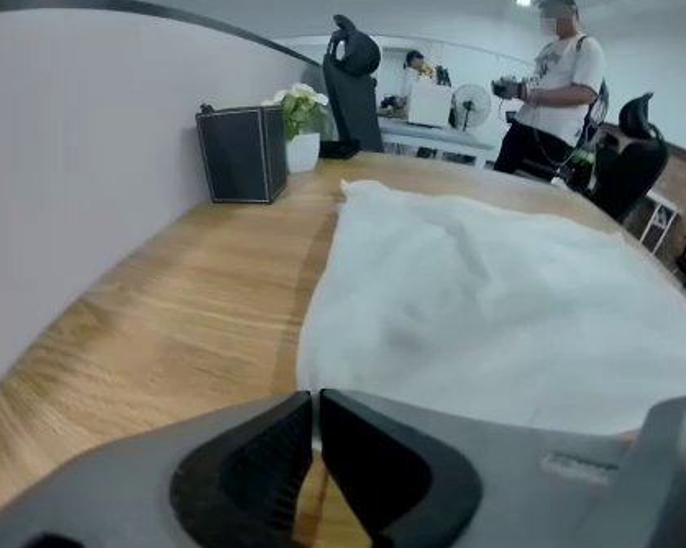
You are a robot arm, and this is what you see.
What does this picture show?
It shows a gripper above a wooden table with a white cloth on it, in a room with office furniture and people in the background.
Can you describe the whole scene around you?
My gripper is over a wooden tabletop with a white cloth spread across it, and a dark box and a potted plant stand near a pale partition. Beyond the table is an office-like room with black chairs, a desk and a fan. A person in a white shirt stands holding a device, and another person is farther back.
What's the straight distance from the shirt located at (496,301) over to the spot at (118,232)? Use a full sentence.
In the real scene, the shirt located at (496,301) and the spot at (118,232) are separated by 33.5 cm, point to point.
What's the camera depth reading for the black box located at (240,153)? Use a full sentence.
The distance between the lens and the black box located at (240,153) is 26.4 cm.
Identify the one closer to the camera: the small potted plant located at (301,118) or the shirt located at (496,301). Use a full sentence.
Between the small potted plant located at (301,118) and the shirt located at (496,301), the lens is nearest to the shirt.
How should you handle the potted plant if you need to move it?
Grip it gently by the white pot rather than the leaves or flowers, and keep it upright.
